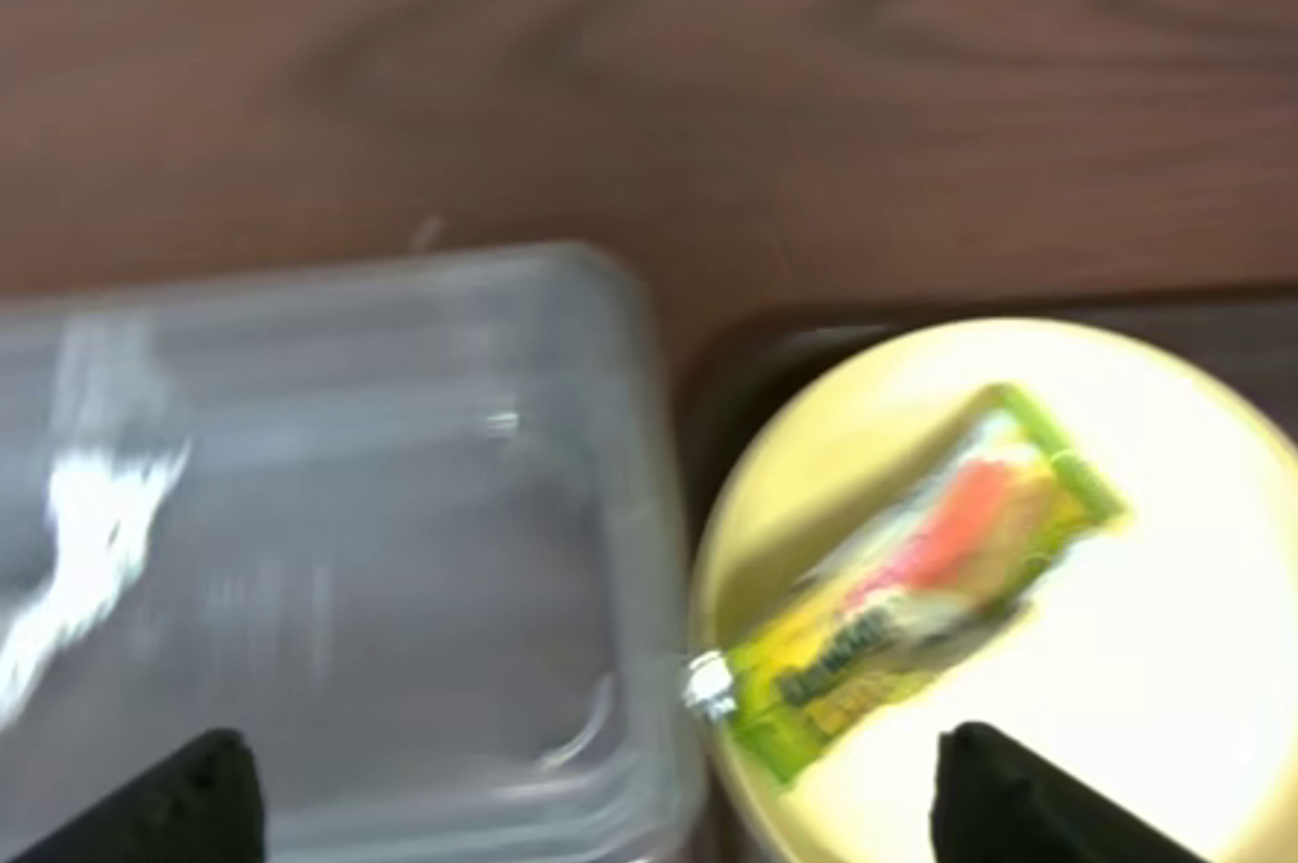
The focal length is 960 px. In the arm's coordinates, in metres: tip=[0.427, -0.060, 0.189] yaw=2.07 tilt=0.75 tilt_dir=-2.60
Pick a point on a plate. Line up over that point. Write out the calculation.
Plate: pixel (1190, 670)
Going straight down, the gripper lands at: (610, 744)
Error right in the image ≈ 0.169 m
Error up in the image ≈ 0.021 m
Image right, in the arm's axes = (cos(yaw), sin(yaw)) = (cos(2.07), sin(2.07)) = (-0.479, 0.878)
Image up, in the arm's axes = (-sin(yaw), cos(yaw)) = (-0.878, -0.479)
Move = error right × image right + error up × image up = 0.169 × (-0.479, 0.878) + 0.021 × (-0.878, -0.479) = (-0.099, 0.138) m
Target = tip + move = (0.427, -0.060) + (-0.099, 0.138) = (0.328, 0.078) m
Distance to move = √((-0.099)² + 0.138²) = 0.170 m
Lined up before the move (within 0.02 m)? 0.170 ≥ 0.02, so no
